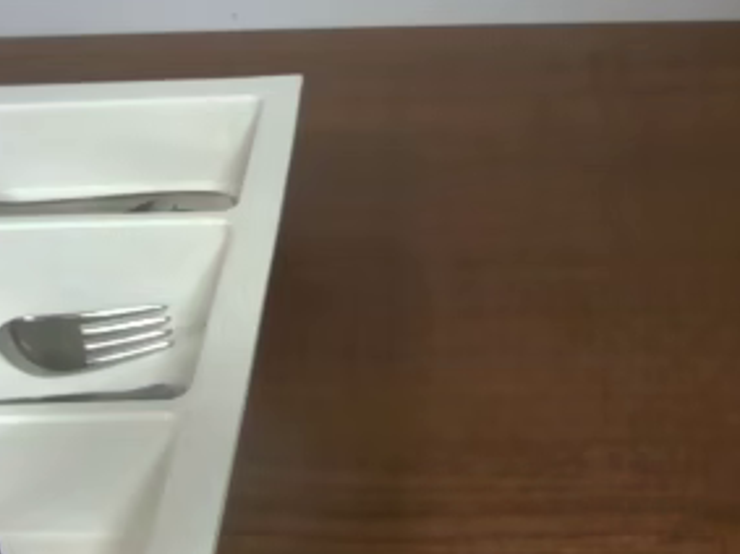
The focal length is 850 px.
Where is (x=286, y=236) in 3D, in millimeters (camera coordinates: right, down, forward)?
(-39, -20, 409)

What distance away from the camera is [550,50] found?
55.7 cm

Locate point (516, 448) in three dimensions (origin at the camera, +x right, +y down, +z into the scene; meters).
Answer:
(0.053, 0.061, 0.302)

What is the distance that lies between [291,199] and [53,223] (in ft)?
0.413

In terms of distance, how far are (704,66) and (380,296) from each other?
29.9 centimetres

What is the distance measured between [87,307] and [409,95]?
24.6 cm

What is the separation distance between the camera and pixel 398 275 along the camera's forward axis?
382 mm

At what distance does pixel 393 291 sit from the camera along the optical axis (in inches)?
14.71

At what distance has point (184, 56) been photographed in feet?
1.911

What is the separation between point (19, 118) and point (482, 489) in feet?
0.968

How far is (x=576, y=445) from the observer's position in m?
0.302

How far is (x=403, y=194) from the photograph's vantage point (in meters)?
0.433

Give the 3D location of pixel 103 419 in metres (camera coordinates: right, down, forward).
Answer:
(-0.080, 0.043, 0.263)

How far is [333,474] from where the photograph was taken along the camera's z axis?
29.9 cm

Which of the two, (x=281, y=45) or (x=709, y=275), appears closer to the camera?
(x=709, y=275)

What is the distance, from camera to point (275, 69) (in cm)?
55.6

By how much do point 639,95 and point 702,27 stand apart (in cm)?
11.9

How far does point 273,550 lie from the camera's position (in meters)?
0.277

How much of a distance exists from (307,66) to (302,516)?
349 mm

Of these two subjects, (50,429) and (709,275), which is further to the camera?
(709,275)

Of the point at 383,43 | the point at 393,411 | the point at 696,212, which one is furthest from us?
the point at 383,43

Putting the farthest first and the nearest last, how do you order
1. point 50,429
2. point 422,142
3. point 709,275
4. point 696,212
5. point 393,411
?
point 422,142 > point 696,212 > point 709,275 > point 393,411 > point 50,429

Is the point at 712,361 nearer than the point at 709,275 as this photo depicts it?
Yes
